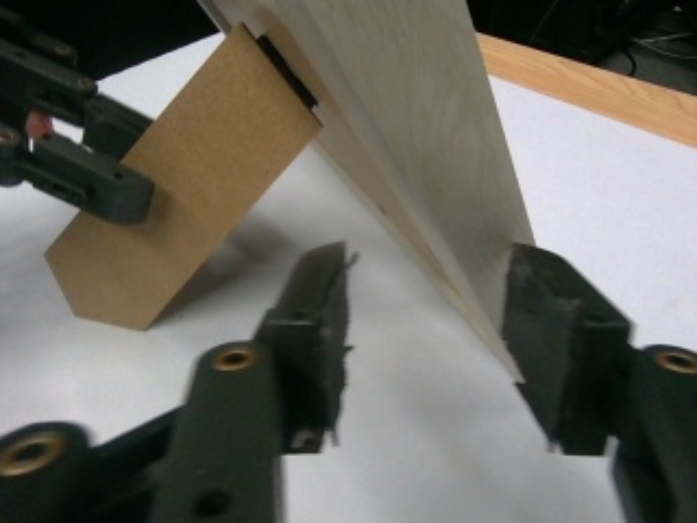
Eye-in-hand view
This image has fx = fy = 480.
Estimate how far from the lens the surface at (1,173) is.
7.1 in

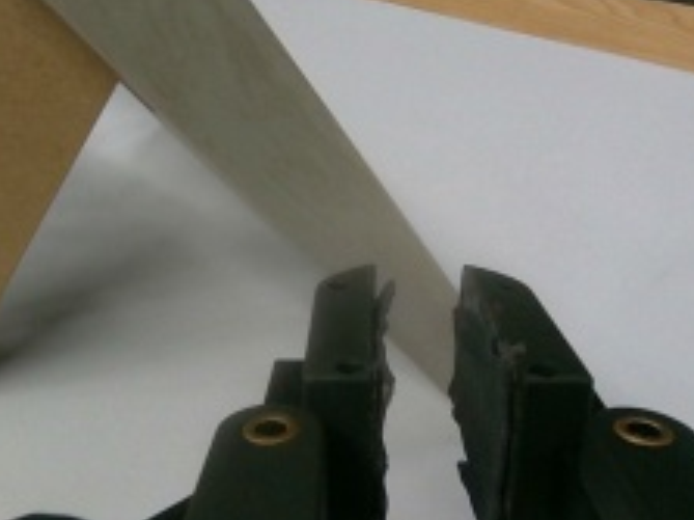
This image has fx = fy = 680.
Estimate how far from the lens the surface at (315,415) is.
2.9 in

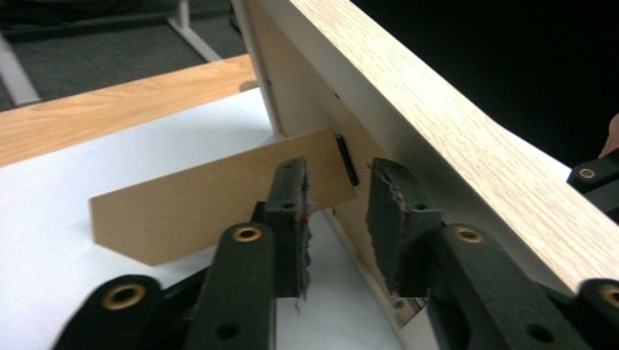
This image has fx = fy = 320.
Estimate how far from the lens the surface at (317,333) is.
8.8 in

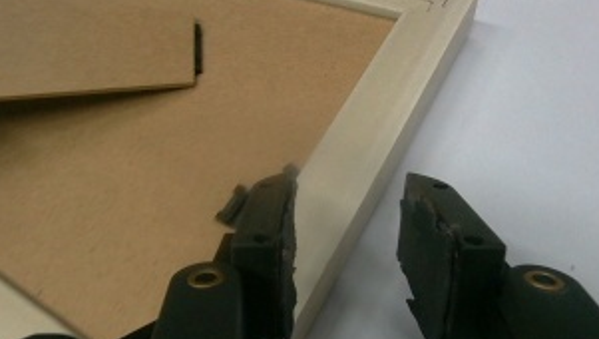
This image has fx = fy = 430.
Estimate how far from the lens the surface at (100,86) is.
6.6 in

